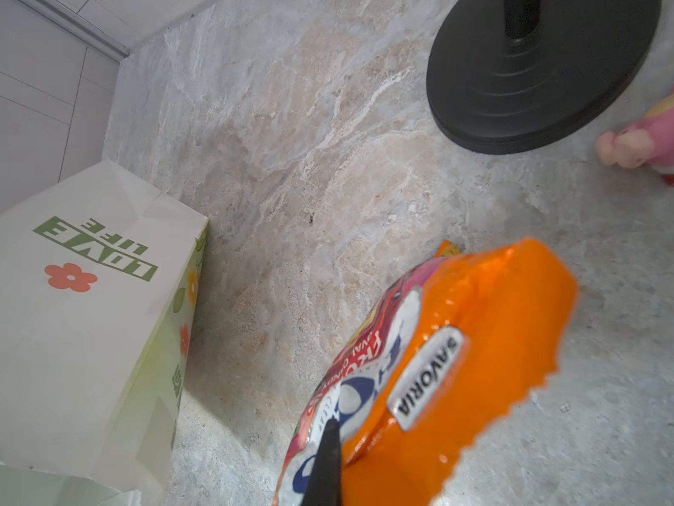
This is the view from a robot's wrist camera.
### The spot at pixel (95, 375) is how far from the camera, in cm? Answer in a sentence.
Along the camera's viewing axis, the spot at pixel (95, 375) is 16.2 centimeters out.

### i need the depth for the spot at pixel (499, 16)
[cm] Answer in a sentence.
The spot at pixel (499, 16) is at a depth of 17.6 centimeters.

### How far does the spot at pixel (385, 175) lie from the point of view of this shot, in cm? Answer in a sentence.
The spot at pixel (385, 175) lies at roughly 22.2 centimeters from the camera.

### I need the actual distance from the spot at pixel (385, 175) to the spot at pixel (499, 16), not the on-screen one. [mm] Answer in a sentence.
The straight-line distance between the spot at pixel (385, 175) and the spot at pixel (499, 16) is 107 millimeters.

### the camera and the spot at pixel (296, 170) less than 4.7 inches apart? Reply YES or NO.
NO.

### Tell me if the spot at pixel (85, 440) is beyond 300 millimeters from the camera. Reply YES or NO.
NO.

